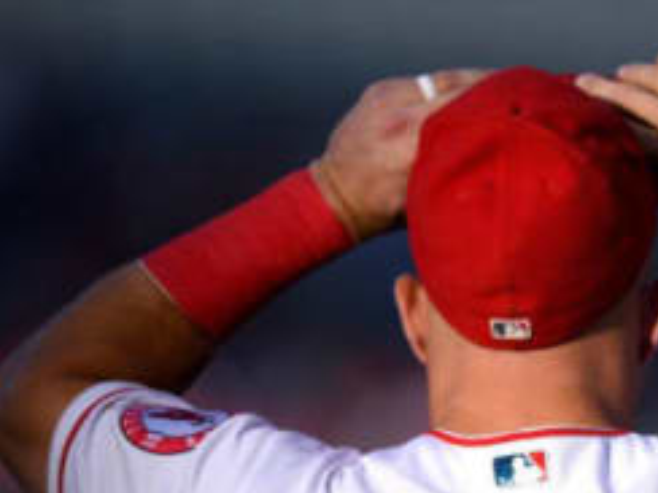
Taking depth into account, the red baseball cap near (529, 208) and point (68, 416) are 1.1 feet apart.
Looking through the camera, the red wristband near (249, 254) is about 5.0 feet away.
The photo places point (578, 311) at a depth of 4.4 feet.
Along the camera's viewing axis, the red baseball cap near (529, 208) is 4.4 feet out.
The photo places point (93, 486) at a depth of 4.5 feet.
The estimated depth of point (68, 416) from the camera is 4.6 feet.
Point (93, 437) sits 4.5 feet from the camera.
